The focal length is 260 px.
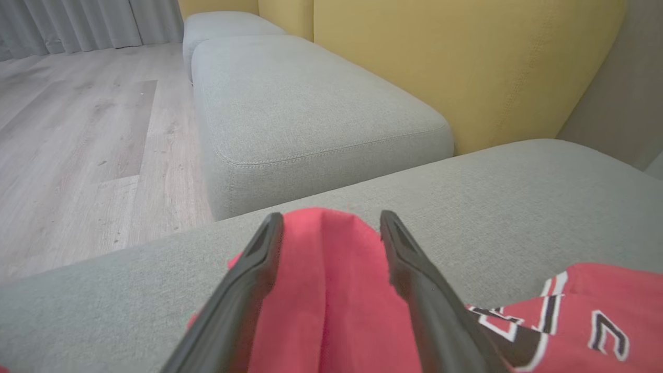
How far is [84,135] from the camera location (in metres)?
1.16

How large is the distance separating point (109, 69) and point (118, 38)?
99.6 cm

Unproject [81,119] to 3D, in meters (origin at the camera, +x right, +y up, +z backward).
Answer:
(-1.322, 0.356, -1.297)

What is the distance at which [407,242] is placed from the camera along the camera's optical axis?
85 mm

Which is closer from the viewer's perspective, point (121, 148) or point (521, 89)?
point (521, 89)

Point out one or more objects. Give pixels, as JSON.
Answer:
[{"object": "jersey", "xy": [330, 291]}]

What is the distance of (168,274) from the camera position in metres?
0.22

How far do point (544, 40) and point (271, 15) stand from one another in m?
1.88

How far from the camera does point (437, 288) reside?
68 millimetres

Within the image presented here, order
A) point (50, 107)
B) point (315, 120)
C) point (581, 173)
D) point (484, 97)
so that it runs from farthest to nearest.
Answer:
point (50, 107) > point (484, 97) > point (315, 120) > point (581, 173)

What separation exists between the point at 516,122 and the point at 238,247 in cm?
64.3

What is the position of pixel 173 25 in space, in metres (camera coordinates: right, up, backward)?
(-1.748, 1.788, -2.811)

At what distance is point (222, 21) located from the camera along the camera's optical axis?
5.443 ft

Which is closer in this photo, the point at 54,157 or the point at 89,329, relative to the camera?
the point at 89,329

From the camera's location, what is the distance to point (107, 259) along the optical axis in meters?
0.24

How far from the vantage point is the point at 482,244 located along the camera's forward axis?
24.9 centimetres

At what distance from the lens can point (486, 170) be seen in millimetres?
374

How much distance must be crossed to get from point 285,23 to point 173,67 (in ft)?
3.68
